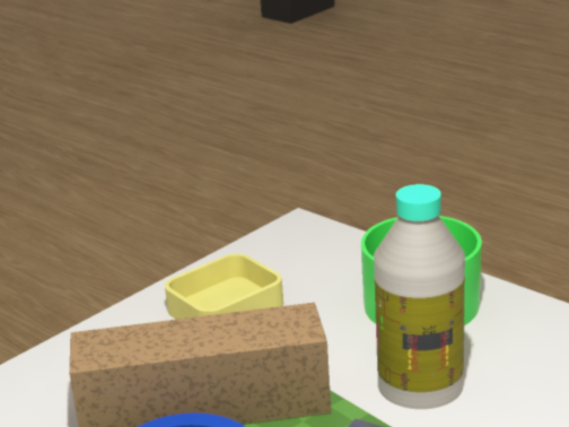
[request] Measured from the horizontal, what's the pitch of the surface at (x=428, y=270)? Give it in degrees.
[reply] 59°
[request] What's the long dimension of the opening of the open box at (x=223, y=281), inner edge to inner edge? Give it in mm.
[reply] 77 mm
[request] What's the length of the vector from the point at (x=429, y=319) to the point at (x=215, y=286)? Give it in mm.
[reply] 263 mm
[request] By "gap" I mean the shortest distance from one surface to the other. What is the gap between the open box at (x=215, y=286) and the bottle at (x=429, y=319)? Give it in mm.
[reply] 128 mm
